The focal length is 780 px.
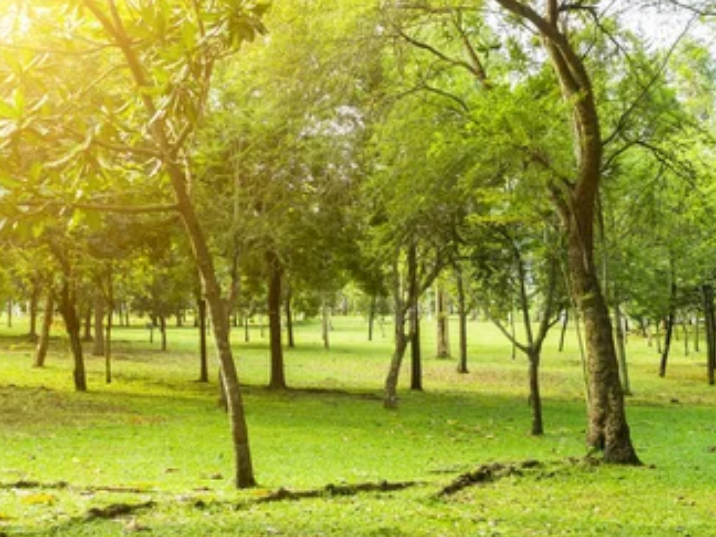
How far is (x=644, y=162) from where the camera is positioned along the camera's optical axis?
17.3m

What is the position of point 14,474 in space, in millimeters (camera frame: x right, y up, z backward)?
(-4396, -2616, -10121)

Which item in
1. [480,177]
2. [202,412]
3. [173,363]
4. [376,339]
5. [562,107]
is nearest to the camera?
[562,107]

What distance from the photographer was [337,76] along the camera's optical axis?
41.8ft

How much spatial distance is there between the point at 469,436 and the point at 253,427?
4856mm

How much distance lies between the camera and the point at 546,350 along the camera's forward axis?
55.1m

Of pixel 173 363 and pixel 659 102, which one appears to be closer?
pixel 659 102

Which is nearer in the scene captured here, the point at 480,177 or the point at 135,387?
the point at 480,177

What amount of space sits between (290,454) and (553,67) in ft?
26.5

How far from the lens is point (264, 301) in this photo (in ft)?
149

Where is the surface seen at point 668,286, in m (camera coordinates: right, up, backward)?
(13.78, -0.75, -35.17)

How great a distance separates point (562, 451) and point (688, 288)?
24356 mm

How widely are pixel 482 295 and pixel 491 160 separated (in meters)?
9.50

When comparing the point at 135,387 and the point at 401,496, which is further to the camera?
the point at 135,387

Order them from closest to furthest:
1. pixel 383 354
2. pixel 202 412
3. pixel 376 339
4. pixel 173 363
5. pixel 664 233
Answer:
pixel 202 412, pixel 664 233, pixel 173 363, pixel 383 354, pixel 376 339

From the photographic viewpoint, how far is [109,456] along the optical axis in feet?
41.0

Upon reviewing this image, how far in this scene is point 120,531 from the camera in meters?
6.83

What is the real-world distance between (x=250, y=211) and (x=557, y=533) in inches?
538

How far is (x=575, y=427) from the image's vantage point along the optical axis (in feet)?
66.8

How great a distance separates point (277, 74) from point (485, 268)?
11.4 meters

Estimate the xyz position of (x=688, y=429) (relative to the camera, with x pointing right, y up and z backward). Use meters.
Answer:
(8.67, -4.21, -20.99)

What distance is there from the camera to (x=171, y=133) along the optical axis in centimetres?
782

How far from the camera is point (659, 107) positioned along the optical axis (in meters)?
13.7
